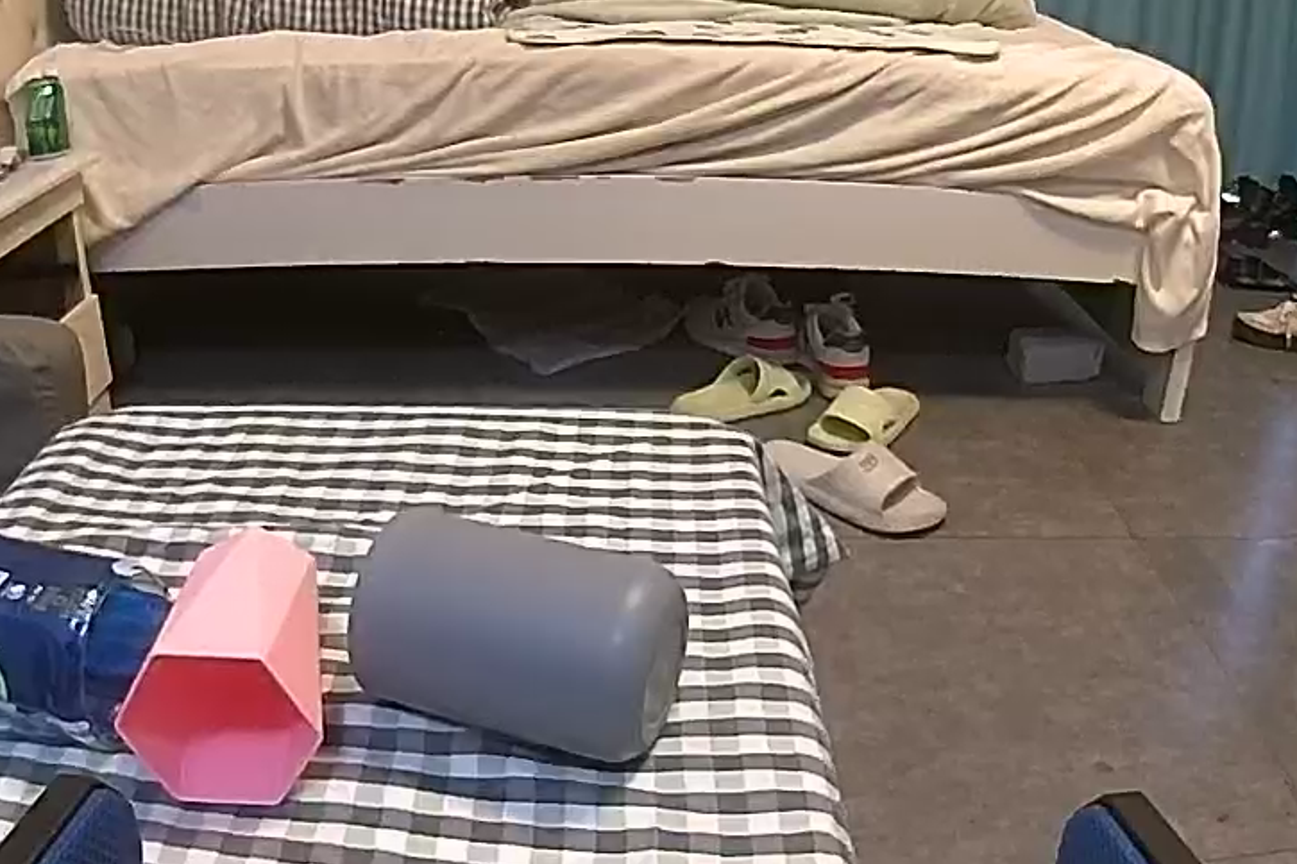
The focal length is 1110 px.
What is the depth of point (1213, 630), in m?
1.262
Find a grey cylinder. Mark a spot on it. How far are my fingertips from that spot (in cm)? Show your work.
Where the fingertips would meet: pixel (614, 777), depth ≈ 12.9 cm
Grey cylinder: pixel (530, 639), depth ≈ 35.0 cm
Ahead = object depth - fingertip depth = 35.0 - 12.9 = 22.1 cm
Right of the fingertips ≈ -2.5 cm
Down from the fingertips ≈ 1.7 cm
Straight-line distance = sqrt(ahead^2 + right^2 + down^2) = sqrt(22.1^2 + (-2.5)^2 + 1.7^2) = 22.3 cm
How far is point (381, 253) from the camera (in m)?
1.644
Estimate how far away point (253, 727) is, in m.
0.341
